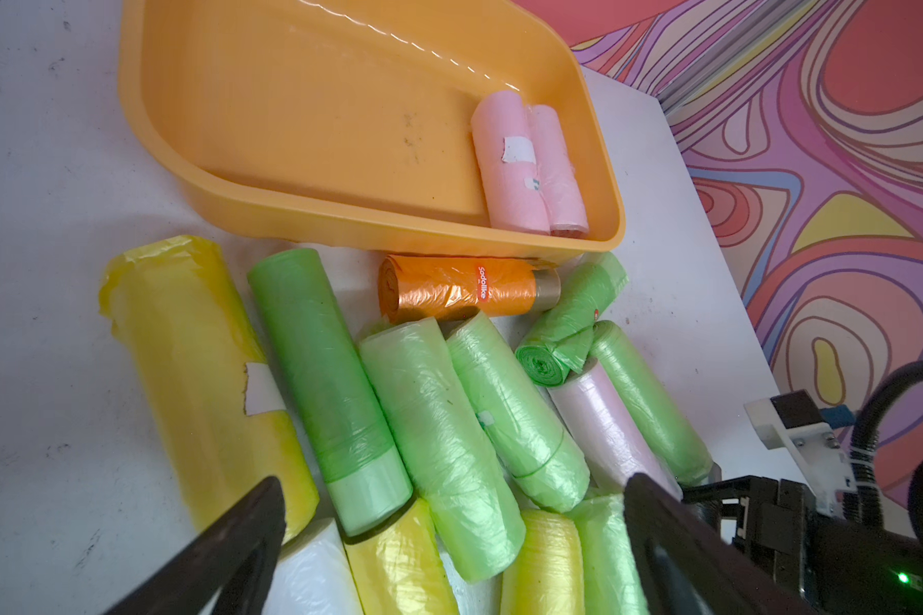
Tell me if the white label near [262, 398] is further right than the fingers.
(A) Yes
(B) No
(B) No
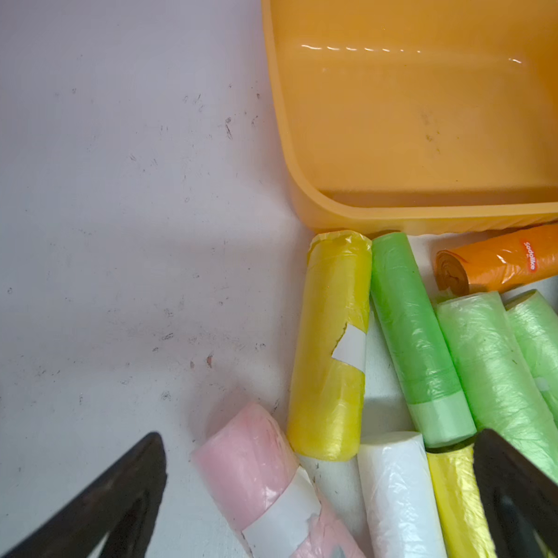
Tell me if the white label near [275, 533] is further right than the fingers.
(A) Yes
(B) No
(B) No
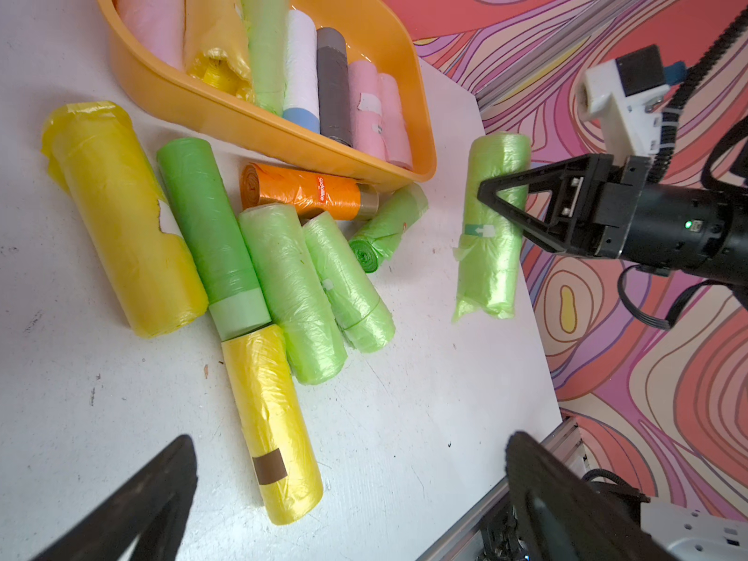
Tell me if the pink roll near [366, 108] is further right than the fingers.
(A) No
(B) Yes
(B) Yes
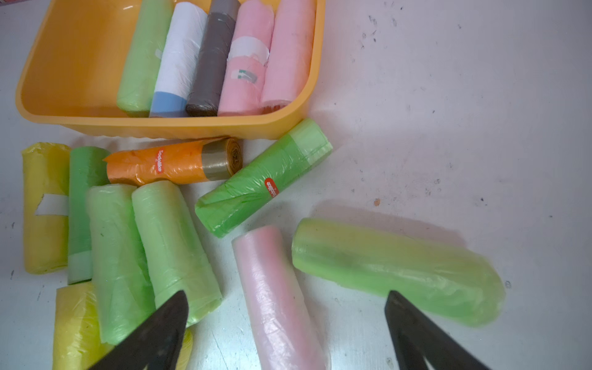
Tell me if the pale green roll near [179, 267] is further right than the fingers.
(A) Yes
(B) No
(B) No
